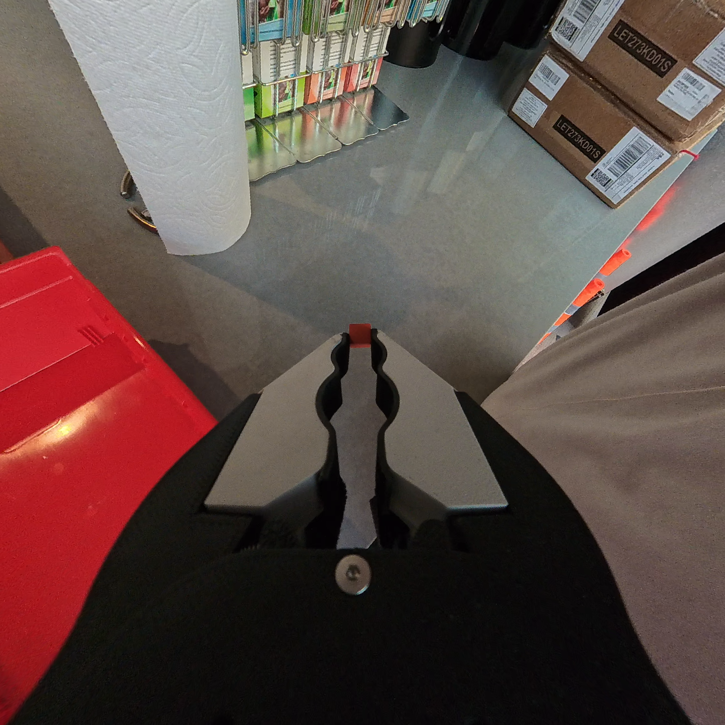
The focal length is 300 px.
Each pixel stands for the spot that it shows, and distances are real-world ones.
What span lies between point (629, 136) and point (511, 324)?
48.1 cm

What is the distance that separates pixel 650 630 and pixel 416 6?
66.9cm

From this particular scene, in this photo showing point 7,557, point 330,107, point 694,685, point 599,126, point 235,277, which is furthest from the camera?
point 599,126

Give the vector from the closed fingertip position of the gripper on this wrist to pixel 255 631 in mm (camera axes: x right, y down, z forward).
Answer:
(-15, 53, -109)

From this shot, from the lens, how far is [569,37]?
0.557 meters

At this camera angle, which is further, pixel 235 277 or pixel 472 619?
pixel 235 277

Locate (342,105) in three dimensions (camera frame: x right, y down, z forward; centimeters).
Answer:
(-3.6, -45.3, 53.7)

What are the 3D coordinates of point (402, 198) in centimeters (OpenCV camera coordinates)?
(6.6, -26.7, 49.6)

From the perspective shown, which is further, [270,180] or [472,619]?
[270,180]

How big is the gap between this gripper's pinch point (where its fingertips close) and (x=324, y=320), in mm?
226

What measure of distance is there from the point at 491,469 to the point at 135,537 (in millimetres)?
76

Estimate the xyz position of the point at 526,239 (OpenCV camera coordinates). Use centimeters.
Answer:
(29.4, -22.0, 54.3)

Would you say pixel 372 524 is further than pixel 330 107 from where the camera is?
No

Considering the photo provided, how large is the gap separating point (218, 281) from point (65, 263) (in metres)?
0.140

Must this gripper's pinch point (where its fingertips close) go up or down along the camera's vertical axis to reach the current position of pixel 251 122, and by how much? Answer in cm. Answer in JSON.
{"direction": "up", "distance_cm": 34.8}

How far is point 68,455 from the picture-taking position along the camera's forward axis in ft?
0.829

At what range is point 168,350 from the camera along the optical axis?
1.014 ft

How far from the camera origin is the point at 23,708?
0.041 meters

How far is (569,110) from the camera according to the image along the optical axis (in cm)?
61.7

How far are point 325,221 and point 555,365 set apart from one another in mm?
344

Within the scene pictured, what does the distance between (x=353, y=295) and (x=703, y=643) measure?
37.4 centimetres

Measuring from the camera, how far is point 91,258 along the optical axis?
1.062 feet

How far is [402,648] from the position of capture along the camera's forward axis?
43mm

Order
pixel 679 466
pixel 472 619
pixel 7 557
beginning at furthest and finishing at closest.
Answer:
pixel 7 557, pixel 679 466, pixel 472 619

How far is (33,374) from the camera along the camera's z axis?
268mm

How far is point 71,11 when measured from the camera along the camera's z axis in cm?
15.4

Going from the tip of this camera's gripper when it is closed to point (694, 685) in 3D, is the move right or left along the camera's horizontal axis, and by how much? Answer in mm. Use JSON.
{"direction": "right", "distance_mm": 147}
